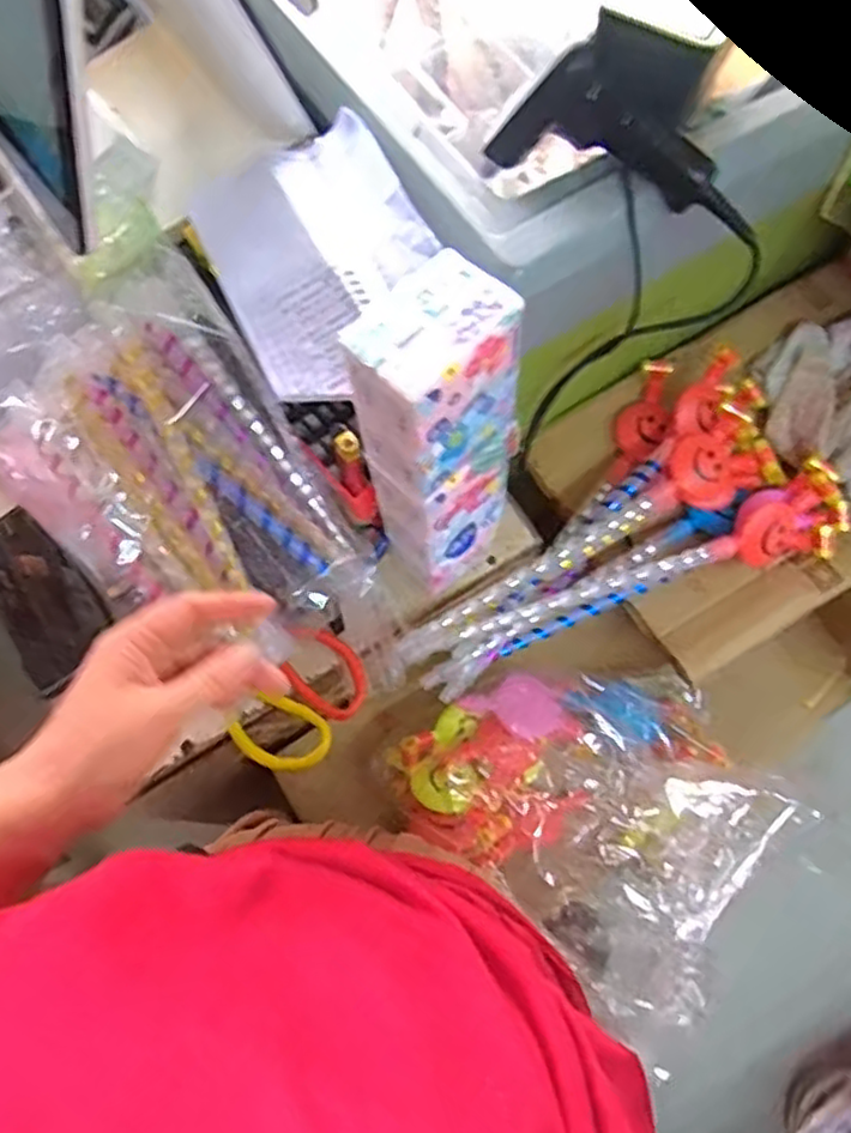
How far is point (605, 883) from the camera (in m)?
0.49
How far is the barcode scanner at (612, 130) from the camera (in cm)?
52.0
